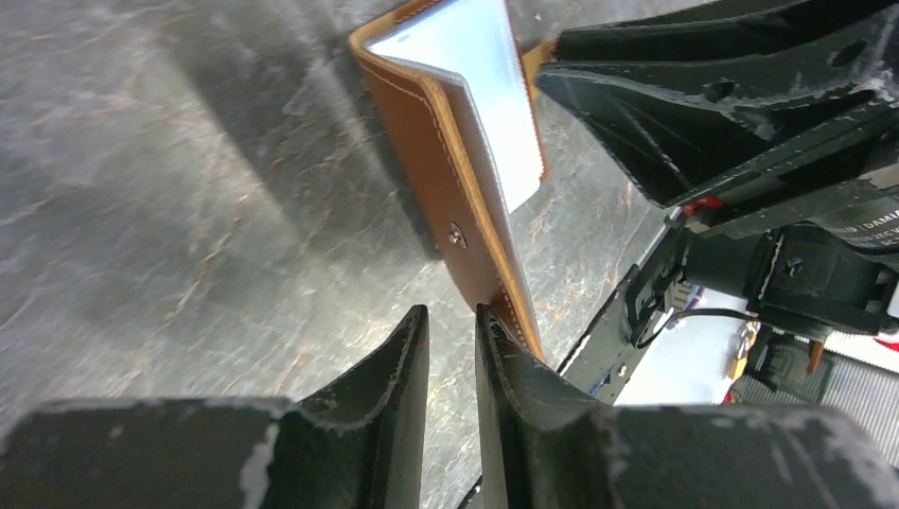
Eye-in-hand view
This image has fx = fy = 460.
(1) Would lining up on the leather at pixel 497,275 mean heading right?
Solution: Yes.
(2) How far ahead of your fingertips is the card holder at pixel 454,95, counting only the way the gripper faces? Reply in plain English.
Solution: 16 millimeters.
